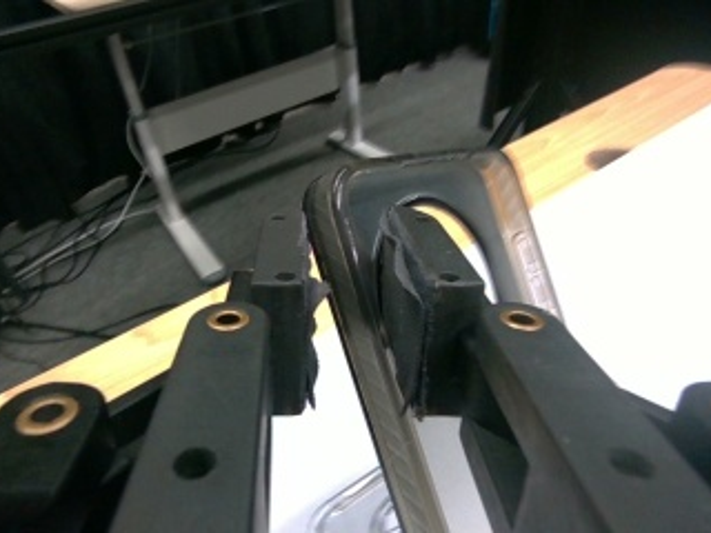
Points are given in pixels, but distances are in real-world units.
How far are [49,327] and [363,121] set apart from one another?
1425mm

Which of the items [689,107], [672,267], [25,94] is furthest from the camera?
[25,94]

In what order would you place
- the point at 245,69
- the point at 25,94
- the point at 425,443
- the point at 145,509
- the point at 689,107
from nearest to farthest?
the point at 145,509, the point at 425,443, the point at 689,107, the point at 25,94, the point at 245,69

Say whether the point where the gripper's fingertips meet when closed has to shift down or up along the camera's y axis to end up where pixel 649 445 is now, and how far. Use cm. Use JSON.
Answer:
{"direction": "down", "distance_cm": 1.8}

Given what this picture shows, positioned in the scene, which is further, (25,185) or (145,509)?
(25,185)

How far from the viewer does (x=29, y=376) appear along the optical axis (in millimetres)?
1134

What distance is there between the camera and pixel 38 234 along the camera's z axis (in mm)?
1627

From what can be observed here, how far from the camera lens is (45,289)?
4.541ft

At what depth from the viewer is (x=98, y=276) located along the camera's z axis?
141.8cm

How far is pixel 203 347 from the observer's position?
68 mm

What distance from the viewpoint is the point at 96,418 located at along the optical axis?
5.8cm

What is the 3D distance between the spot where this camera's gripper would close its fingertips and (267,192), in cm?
164.0

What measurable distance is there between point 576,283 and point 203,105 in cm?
148.3

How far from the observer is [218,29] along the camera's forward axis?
1.64m

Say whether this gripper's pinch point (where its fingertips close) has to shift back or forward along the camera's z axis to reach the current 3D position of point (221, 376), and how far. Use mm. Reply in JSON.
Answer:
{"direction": "back", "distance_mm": 49}

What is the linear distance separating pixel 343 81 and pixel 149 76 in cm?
65.8

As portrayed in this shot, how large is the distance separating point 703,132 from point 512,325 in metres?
0.45

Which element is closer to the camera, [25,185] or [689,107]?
[689,107]

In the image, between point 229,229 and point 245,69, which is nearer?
point 229,229

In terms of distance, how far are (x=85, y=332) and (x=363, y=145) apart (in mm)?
1139

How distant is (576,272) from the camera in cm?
29.9

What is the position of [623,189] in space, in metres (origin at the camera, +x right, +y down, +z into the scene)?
(0.191, -0.055, 0.363)

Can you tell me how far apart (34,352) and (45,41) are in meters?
0.84

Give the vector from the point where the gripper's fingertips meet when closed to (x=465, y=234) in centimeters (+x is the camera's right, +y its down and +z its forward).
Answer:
(3.0, -1.1, 2.5)

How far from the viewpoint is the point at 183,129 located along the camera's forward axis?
1522 mm

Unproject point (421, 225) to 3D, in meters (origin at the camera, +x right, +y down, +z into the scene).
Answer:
(0.013, -0.009, 0.102)

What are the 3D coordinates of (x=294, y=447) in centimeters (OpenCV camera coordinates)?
(-2.9, 8.5, 22.5)
